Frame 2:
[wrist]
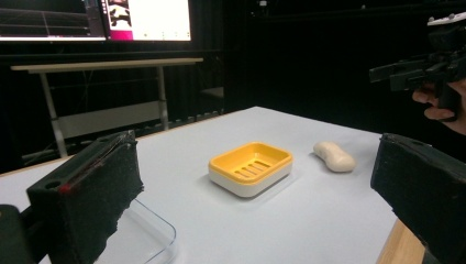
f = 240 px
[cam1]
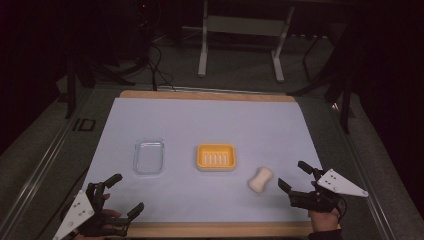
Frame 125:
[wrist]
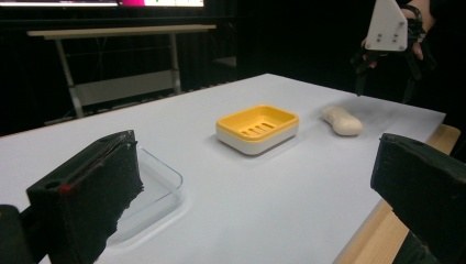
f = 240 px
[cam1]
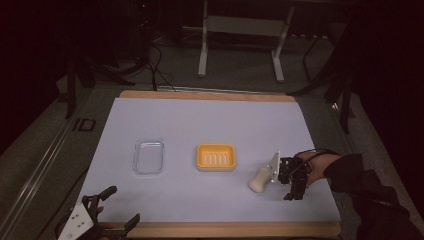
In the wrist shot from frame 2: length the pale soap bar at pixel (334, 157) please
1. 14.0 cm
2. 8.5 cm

2. 8.5 cm

